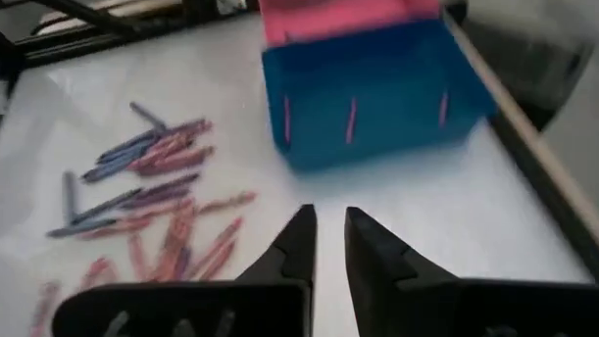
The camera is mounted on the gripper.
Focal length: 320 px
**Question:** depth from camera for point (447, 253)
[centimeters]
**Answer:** Around 33.2 cm

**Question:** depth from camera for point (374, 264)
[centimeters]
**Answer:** Around 7.4 cm

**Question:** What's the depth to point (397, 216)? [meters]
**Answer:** Around 0.362 m

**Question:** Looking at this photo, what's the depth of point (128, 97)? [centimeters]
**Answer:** Around 52.8 cm

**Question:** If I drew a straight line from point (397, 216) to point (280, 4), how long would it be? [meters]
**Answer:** Around 0.459 m

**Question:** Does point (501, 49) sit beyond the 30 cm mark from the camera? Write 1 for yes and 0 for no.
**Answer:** 1

